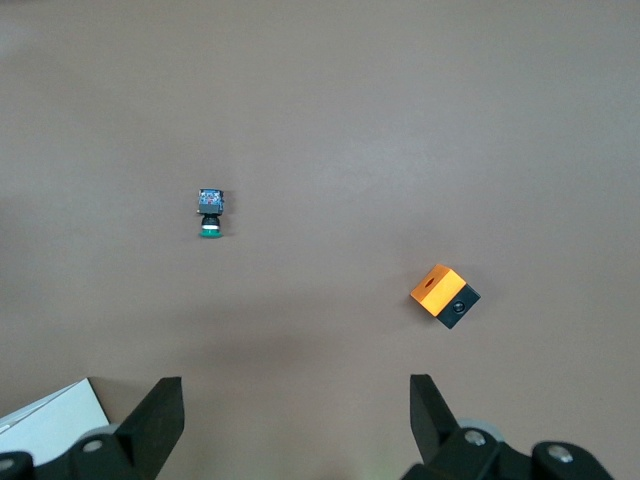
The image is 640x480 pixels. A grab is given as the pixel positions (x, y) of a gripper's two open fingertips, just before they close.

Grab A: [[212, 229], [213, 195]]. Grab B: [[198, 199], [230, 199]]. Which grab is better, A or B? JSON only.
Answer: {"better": "B", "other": "too_narrow"}

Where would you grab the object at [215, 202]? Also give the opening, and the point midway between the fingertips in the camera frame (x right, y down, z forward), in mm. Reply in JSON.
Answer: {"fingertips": [[196, 211], [230, 214]], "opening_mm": 58, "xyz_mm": [-186, -49, 660]}

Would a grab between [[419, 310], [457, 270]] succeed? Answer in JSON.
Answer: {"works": true}

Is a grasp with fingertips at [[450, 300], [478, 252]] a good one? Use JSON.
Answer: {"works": false, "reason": "finger_hits_object"}

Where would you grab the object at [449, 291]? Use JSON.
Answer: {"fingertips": [[422, 311], [467, 280]]}

